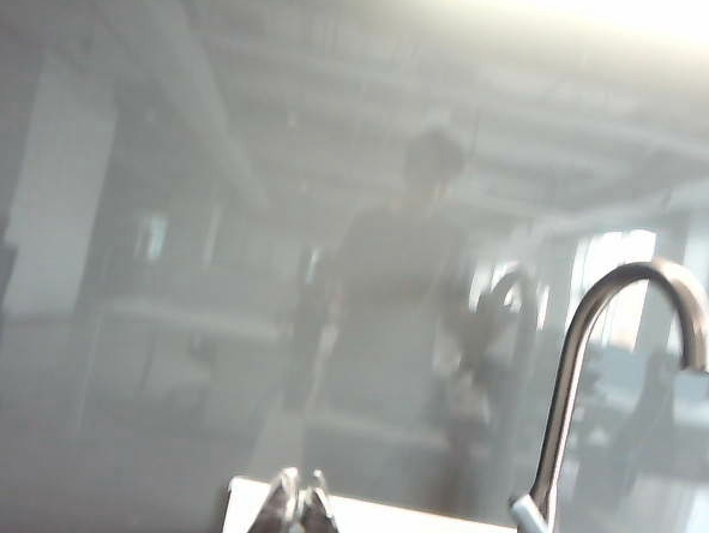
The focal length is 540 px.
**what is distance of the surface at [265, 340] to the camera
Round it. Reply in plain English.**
Approximately 65cm.

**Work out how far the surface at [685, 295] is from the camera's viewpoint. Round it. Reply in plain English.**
The depth is 43cm.

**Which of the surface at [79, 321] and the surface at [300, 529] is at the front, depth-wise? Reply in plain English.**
The surface at [300, 529] is in front.

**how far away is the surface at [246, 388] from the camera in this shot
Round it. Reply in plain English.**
Estimated at 65cm.

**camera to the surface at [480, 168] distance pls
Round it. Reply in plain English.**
That's 68cm.

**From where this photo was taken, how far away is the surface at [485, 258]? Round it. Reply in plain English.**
It's roughly 67cm from the lens.

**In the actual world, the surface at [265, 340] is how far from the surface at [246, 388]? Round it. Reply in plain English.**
6cm or so.

